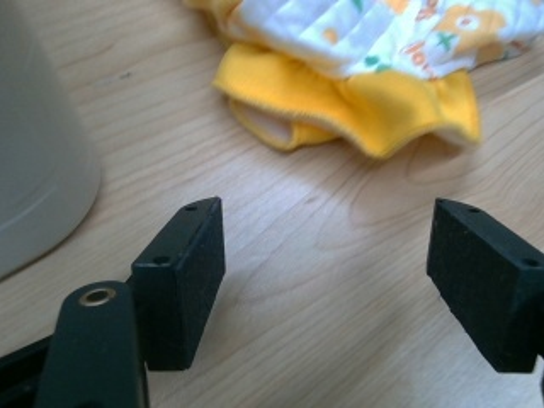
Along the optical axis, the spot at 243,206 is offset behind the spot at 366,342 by 0.021 meters.
